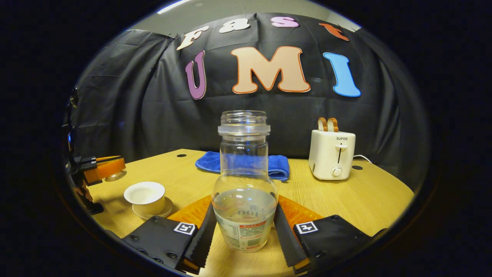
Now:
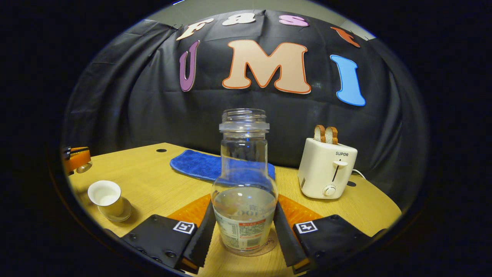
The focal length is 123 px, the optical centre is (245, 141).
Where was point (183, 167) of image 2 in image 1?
[209, 165]
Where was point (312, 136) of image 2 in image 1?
[316, 128]
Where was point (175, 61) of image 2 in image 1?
[181, 71]
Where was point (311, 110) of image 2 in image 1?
[313, 106]
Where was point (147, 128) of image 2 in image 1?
[162, 137]
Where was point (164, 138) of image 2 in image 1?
[181, 144]
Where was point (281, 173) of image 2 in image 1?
[294, 164]
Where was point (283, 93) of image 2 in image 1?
[287, 93]
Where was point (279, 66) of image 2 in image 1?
[280, 69]
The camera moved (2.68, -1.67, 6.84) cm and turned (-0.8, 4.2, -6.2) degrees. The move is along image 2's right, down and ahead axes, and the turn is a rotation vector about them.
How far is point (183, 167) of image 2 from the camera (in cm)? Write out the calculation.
In image 1: (209, 165)
Lens distortion: too large to triangulate
Depth ≈ 37.6 cm
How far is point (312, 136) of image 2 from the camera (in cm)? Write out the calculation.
In image 1: (316, 128)
Lens distortion: too large to triangulate
Depth ≈ 44.1 cm
